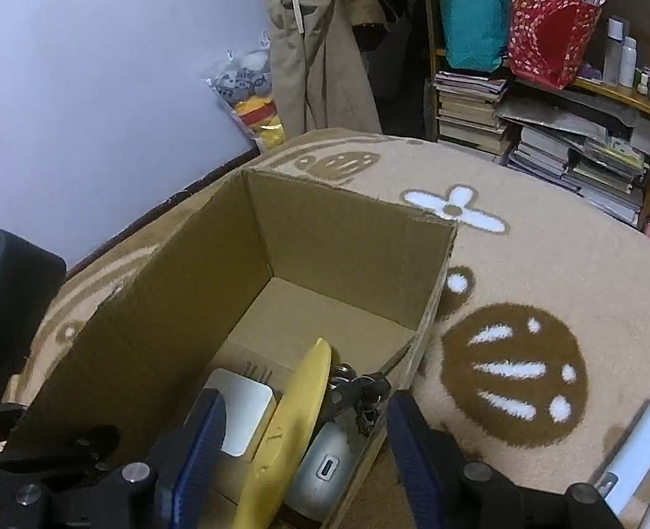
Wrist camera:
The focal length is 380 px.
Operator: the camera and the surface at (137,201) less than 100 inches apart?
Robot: Yes.
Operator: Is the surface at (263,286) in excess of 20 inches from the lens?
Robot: No.
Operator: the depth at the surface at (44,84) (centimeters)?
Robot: 76.2 centimeters.
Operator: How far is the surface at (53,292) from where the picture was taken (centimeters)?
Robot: 9.4 centimeters.
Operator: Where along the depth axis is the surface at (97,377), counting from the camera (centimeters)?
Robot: 17.6 centimeters.
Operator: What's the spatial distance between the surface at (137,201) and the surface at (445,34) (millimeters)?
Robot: 1059 millimeters.
